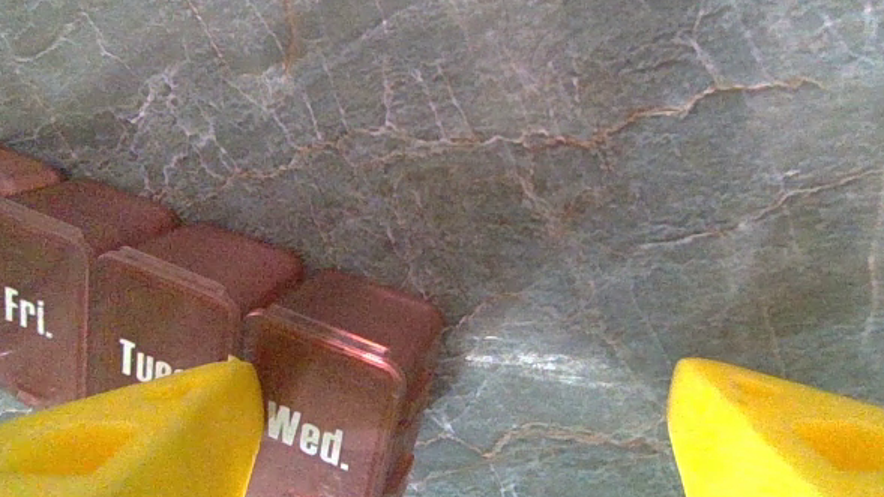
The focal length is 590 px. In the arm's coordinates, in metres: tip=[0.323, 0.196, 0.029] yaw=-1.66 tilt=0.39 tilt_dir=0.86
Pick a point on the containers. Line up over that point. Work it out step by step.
Containers: at (203, 292)
Where the gripper would land: (486, 347)
Error right in the picture: about -0.040 m
Error up in the picture: about 0.016 m
Picture right, in the arm's axes = (cos(yaw), sin(yaw)) = (cos(-1.66), sin(-1.66)) = (-0.089, -0.996)
Picture up, in the arm's axes = (-sin(yaw), cos(yaw)) = (0.996, -0.089)
Move = error right * picture right + error up * picture up = -0.040 * (-0.089, -0.996) + 0.016 * (0.996, -0.089) = (0.019, 0.038) m
Goal = tip + move = (0.323, 0.196) + (0.019, 0.038) = (0.342, 0.234) m
Length of the move = sqrt(0.019^2 + 0.038^2) = 0.042 m
Lined up before moving (within 0.02 m)? 0.042 >= 0.02, so no
